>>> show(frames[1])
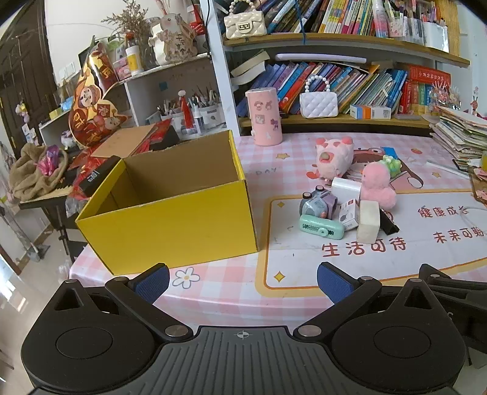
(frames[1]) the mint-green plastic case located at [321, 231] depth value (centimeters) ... 32
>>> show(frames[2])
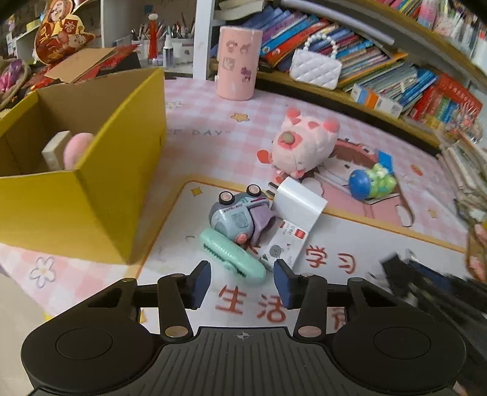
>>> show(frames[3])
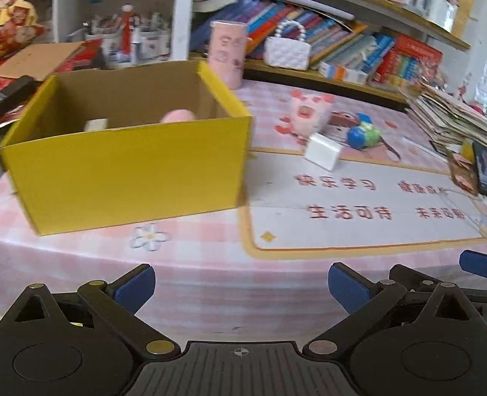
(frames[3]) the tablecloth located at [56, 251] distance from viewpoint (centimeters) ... 24
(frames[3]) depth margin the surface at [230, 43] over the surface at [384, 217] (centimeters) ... 19
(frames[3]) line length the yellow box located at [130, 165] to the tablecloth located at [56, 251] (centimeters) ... 13
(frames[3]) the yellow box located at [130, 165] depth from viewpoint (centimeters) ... 24
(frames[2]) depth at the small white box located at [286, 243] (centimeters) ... 22
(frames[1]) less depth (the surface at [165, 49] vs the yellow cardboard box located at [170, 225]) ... yellow cardboard box located at [170, 225]
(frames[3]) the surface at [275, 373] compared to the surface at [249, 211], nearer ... surface at [275, 373]
